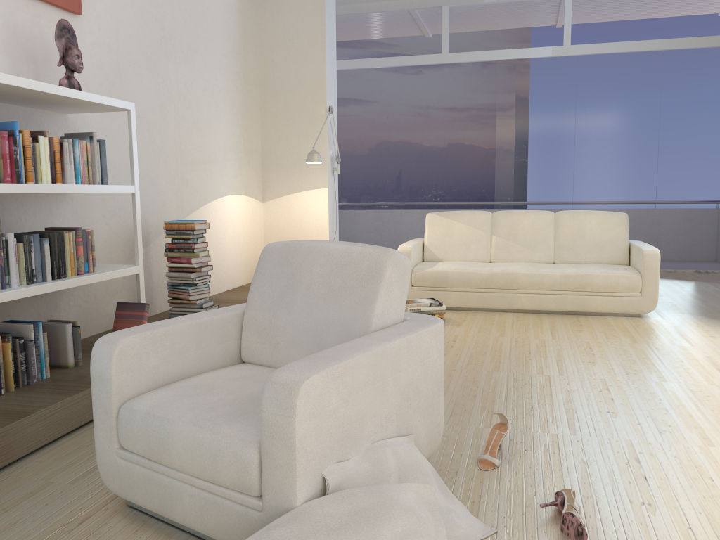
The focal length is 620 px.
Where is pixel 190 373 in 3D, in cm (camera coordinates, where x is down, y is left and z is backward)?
(38, 62, -229)

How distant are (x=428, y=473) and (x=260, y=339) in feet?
2.68

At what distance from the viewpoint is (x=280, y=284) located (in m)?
2.39

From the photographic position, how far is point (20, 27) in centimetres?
331

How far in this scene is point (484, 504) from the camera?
2089mm

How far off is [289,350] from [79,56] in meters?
2.13

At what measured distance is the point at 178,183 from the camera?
4.87 m

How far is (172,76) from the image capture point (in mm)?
4748

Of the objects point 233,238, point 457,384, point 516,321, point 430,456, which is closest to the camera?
point 430,456

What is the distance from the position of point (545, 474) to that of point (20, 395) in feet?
7.37

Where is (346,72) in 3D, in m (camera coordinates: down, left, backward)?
(-4.11, 0.27, -12.96)

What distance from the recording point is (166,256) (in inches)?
171

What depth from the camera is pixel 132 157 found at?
355 centimetres

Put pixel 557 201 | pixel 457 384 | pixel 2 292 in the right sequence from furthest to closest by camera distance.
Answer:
pixel 557 201 → pixel 457 384 → pixel 2 292

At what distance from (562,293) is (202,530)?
13.4 ft

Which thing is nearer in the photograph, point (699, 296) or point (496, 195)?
point (699, 296)

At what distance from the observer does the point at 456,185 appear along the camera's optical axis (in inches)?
567

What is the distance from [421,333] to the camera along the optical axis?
211 cm

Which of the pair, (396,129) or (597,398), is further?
(396,129)

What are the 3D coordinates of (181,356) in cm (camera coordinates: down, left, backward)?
(31, 64, -225)

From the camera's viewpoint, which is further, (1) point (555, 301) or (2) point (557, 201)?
(2) point (557, 201)

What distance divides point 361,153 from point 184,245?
9.38 metres

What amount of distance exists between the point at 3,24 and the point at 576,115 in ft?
21.9
